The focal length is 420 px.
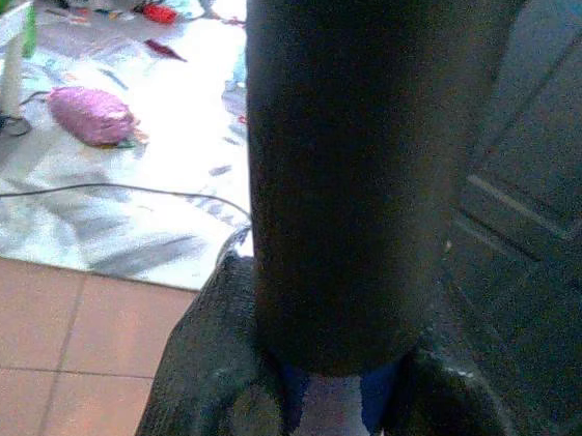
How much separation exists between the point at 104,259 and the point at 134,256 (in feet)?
0.24

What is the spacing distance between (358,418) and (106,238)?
112.4cm

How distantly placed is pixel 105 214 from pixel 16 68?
19.89 inches

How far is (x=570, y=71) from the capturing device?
2.688ft

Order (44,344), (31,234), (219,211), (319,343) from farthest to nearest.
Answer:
(219,211)
(31,234)
(44,344)
(319,343)

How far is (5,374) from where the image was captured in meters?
0.77

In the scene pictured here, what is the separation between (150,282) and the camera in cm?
103.2

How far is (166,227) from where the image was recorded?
3.940 feet

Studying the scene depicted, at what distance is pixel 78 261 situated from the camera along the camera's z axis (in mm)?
990

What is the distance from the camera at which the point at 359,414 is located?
6.6cm

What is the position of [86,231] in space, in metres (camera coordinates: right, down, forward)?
(-0.525, 0.034, 1.068)

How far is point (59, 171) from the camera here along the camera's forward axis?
119.3cm

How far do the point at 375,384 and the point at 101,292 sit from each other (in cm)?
101.2

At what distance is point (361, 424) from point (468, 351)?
0.071 ft

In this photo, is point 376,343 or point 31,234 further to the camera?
point 31,234

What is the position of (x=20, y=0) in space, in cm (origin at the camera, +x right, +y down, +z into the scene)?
(-71.0, -57.1, 106.8)

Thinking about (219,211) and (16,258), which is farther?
(219,211)

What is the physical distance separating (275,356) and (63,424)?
87.4 centimetres

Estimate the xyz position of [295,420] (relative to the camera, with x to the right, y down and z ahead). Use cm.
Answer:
(0.1, 3.2, 6.6)

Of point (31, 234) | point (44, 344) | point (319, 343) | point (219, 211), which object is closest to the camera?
point (319, 343)

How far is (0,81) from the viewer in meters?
1.18

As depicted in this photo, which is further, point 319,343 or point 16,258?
point 16,258

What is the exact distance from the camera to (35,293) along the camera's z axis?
0.89 meters
